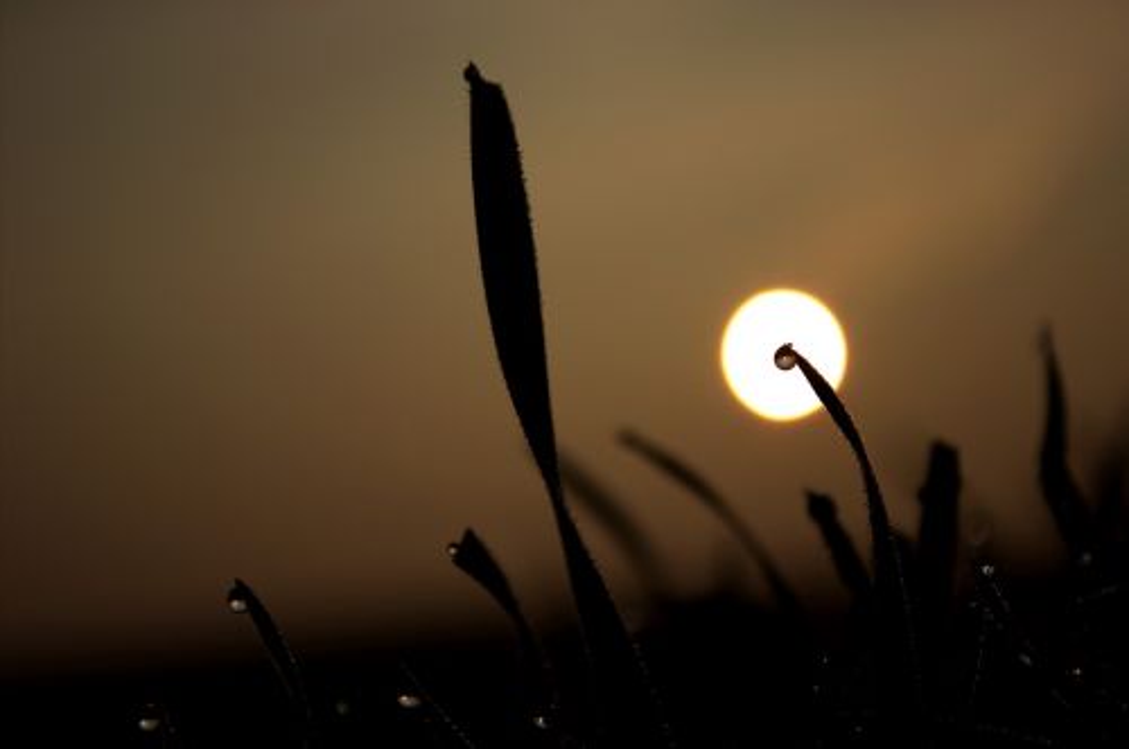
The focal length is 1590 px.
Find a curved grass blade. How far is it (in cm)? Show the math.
Pixel: (884, 569)
Endpoints: (789, 344), (920, 727)
Size in the image = sqrt((920 - 789)^2 + (727 - 344)^2) = 405 px
Real size: about 3.5 cm
Depth = focal length * real size / size in the image = 1590 * 3.5 / 405 = 13.7 cm
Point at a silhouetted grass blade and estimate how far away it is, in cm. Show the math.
Pixel: (511, 267)
Endpoints: (475, 68), (552, 488)
Size in the image = sqrt((552 - 475)^2 + (488 - 68)^2) = 427 px
Real size: about 3.2 cm
Depth = focal length * real size / size in the image = 1590 * 3.2 / 427 = 11.9 cm
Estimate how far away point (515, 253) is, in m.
0.12
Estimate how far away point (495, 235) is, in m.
0.12
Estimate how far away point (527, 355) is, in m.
0.12
